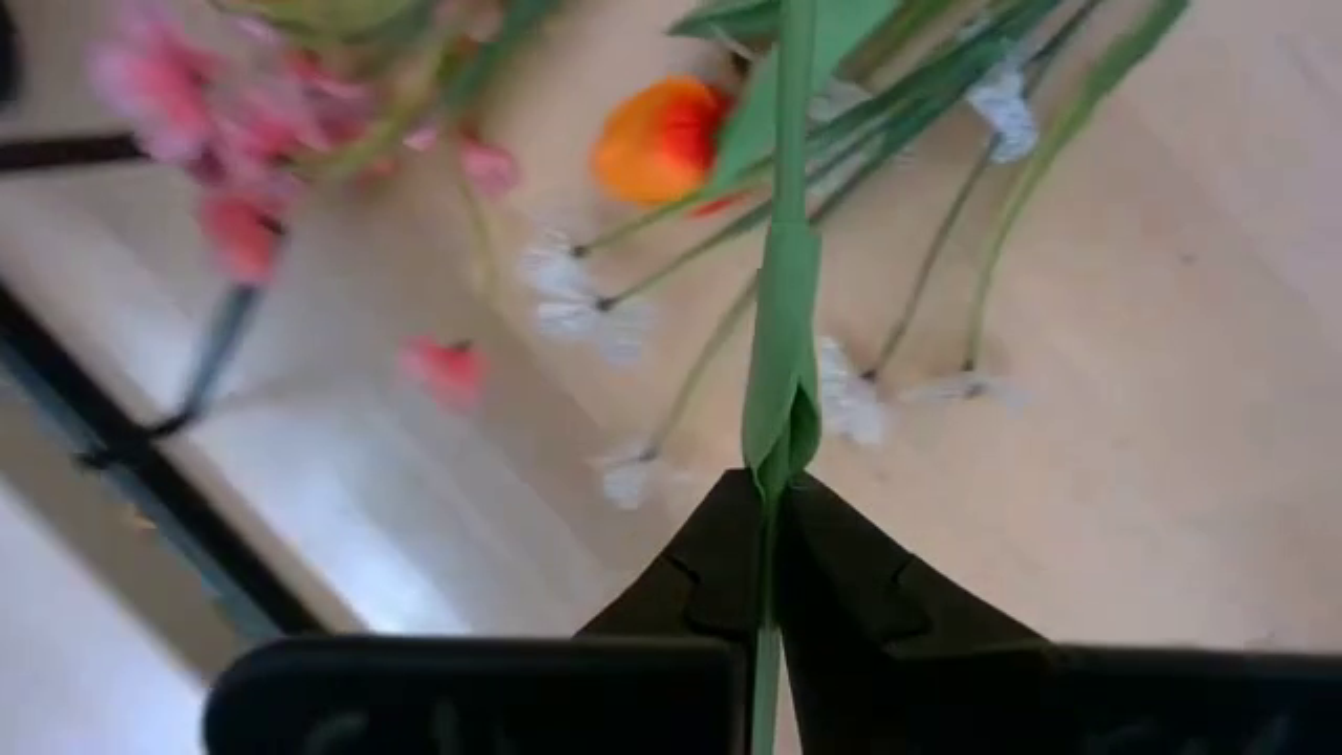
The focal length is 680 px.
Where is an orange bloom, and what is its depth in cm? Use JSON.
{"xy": [655, 149], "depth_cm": 17.8}
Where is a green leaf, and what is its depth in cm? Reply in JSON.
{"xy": [747, 135], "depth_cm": 16.7}
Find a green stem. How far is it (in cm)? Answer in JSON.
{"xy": [693, 384], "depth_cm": 23.2}
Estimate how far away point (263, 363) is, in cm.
30.9
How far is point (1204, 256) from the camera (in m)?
0.166
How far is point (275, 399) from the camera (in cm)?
31.5
